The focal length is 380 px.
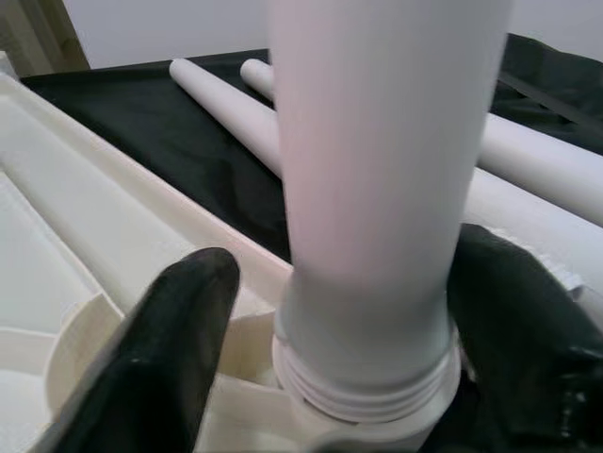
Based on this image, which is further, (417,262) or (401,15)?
(417,262)

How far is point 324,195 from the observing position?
0.067m

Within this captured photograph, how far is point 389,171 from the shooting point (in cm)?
6.1

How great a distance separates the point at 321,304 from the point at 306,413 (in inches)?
1.25

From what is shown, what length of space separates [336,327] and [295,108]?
0.149 feet

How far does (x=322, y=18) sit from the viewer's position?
0.170 feet

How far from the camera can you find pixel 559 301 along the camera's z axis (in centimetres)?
6.3

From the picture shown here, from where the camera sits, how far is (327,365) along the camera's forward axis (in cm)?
8.6

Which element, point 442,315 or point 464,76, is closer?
point 464,76

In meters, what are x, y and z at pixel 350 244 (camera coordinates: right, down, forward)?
(0.009, 0.004, 0.070)

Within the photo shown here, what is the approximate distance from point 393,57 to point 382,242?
1.19 inches

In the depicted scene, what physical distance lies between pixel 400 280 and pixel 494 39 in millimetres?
43

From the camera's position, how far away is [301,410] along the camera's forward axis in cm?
9.3

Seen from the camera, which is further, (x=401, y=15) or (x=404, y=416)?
(x=404, y=416)

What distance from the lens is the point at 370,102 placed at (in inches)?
2.30

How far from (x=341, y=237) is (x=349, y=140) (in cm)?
1.8

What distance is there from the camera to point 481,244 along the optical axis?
81 millimetres

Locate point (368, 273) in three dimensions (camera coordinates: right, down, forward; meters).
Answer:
(0.013, 0.010, 0.072)

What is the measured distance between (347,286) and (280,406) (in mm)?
44

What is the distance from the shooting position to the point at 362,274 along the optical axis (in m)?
0.072

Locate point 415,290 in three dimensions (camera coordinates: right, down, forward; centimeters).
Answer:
(2.2, 1.3, 7.5)
